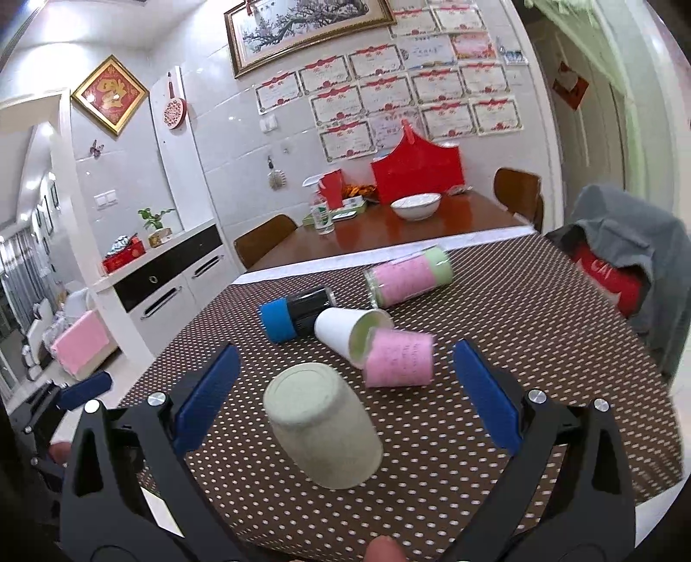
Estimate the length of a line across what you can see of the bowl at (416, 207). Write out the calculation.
True size ≈ 14.9 cm
Edges: (394, 211), (439, 203)
Size in pixels = √((439 - 394)² + (211 - 203)²) = 46 px
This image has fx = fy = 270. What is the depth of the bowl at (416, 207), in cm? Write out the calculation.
Depth = focal length × true size / size in pixels = 270 × 14.9 / 46 = 87.5 cm
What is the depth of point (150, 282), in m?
1.065
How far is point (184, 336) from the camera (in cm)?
49.1
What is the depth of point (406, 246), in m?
0.642
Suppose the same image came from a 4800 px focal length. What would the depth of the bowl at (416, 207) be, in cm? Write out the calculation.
Depth = focal length × true size / size in pixels = 4800 × 14.9 / 46 = 1554.8 cm
